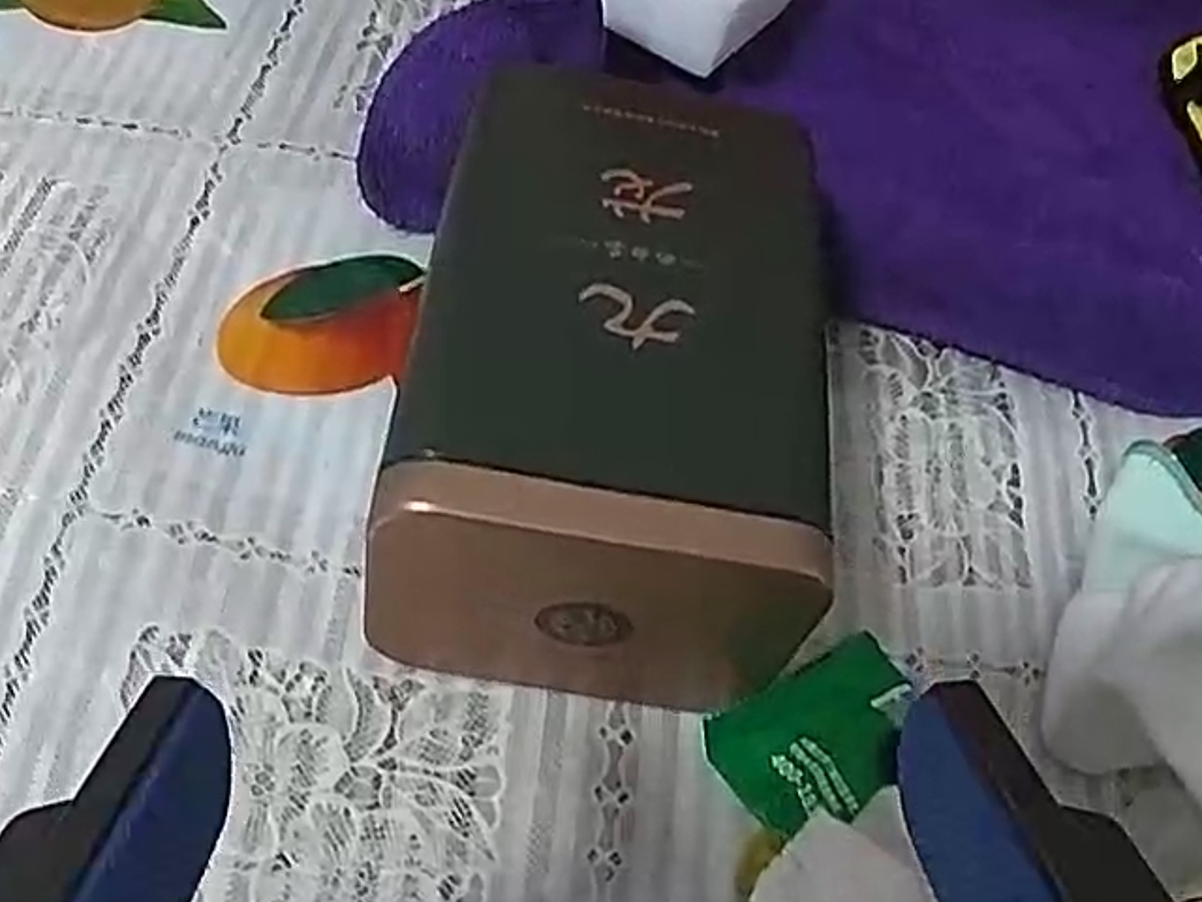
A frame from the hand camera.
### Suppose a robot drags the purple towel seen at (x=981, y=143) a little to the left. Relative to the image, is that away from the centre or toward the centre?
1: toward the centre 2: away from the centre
1

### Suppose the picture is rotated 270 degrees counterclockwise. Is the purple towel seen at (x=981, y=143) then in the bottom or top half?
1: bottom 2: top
1

